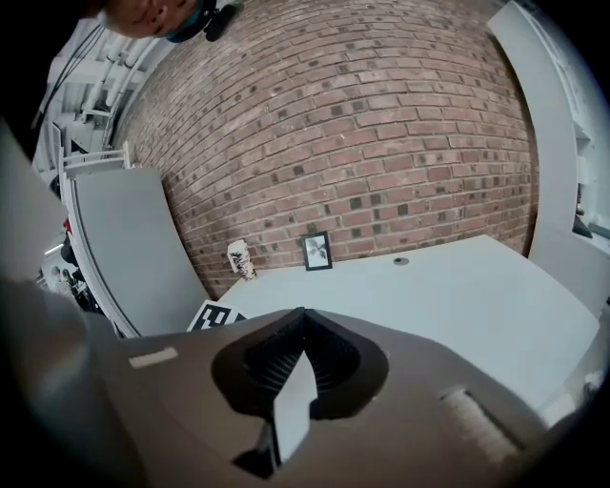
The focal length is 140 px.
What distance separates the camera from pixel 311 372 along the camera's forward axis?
22.8 centimetres

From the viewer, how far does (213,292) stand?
36.90 inches

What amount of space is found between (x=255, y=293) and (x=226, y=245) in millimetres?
352

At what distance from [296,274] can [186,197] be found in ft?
2.51

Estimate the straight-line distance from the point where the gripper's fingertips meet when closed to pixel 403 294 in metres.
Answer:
0.37

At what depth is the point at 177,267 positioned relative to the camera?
676 mm

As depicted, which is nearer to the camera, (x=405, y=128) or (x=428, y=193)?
(x=405, y=128)

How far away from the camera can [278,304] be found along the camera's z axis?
1.474ft

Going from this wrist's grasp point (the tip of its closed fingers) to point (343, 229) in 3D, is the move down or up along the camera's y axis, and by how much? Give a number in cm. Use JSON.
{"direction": "up", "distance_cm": 10.6}

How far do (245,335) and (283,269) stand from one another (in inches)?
24.60

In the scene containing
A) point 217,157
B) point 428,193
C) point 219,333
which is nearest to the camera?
point 219,333

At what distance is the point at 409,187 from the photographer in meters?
0.45

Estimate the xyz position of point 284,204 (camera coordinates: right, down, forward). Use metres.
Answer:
(-0.083, -0.156, 0.577)

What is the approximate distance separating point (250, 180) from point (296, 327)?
61.8 centimetres

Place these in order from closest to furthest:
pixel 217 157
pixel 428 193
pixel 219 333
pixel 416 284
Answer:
pixel 219 333 → pixel 416 284 → pixel 428 193 → pixel 217 157

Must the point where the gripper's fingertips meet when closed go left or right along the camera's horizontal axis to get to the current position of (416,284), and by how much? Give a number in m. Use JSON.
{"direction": "right", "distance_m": 0.336}

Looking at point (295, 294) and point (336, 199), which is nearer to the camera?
point (295, 294)

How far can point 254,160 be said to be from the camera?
1.740 ft

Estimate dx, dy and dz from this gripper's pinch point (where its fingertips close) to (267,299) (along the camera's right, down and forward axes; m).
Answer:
(-0.127, 0.152, 0.380)

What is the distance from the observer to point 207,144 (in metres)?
0.54

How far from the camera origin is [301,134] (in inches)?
18.07

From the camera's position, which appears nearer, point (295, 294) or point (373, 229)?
point (295, 294)

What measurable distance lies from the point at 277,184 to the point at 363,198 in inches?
13.34

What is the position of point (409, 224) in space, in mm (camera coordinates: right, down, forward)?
(413, -71, 495)

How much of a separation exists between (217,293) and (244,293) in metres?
0.55

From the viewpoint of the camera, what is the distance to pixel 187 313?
0.67 m

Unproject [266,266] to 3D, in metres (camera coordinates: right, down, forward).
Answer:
(-0.197, 0.123, 0.720)
